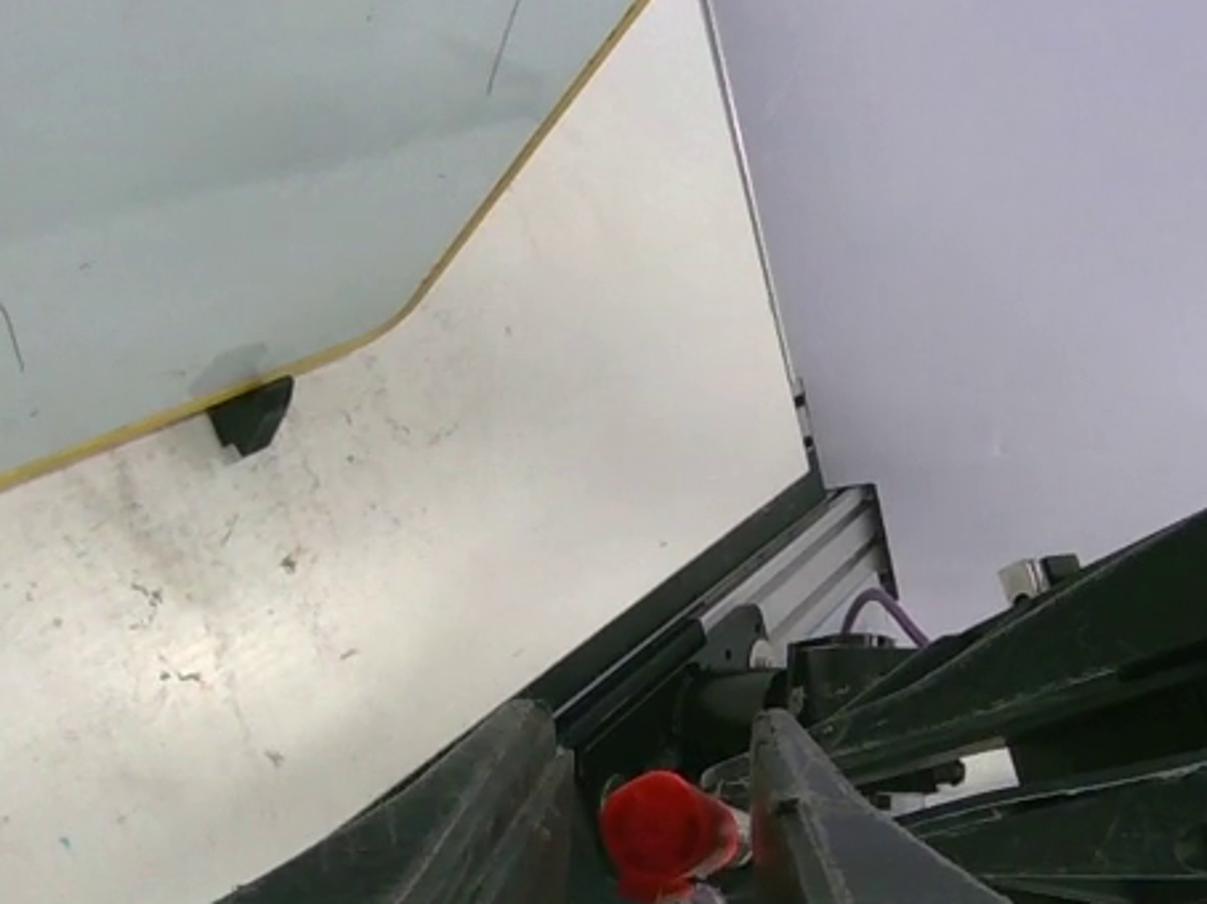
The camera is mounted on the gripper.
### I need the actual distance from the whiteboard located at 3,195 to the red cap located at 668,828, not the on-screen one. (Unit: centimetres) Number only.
18

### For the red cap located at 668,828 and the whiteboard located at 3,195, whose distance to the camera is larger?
whiteboard

